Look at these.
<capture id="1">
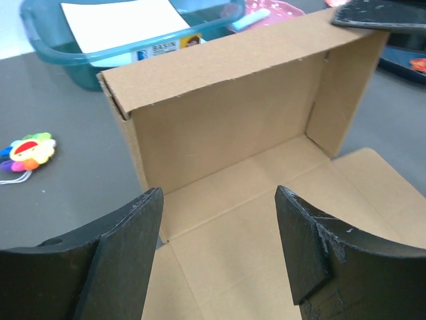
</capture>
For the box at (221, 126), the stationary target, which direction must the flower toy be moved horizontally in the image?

right

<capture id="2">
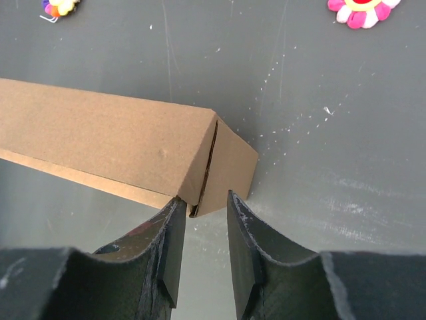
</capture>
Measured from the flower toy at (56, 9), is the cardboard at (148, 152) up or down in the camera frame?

down

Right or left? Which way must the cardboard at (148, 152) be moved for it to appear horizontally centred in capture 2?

right

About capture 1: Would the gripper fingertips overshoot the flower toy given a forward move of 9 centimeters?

no

